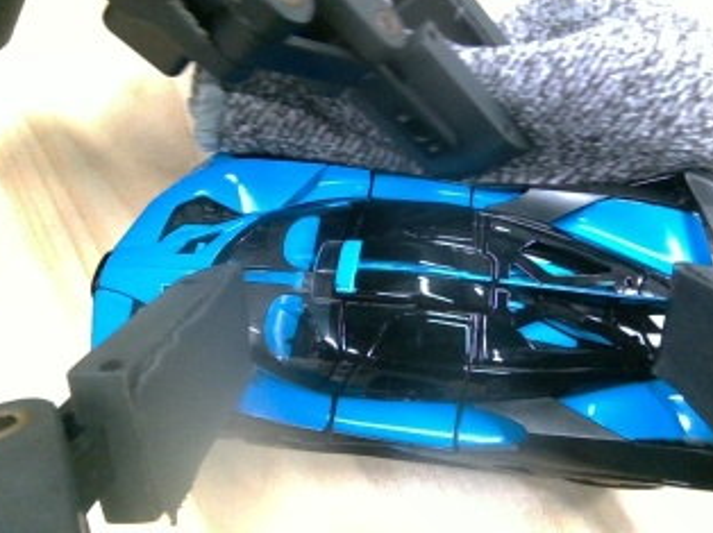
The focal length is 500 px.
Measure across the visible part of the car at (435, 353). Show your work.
True size ≈ 6.1 cm
Opposite edges: (429, 458), (445, 182)
Size in the image = sqrt((445 - 429)^2 + (458 - 182)^2) = 276 px
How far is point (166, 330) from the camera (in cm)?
6.7
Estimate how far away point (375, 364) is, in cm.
9.4
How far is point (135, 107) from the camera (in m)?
0.160
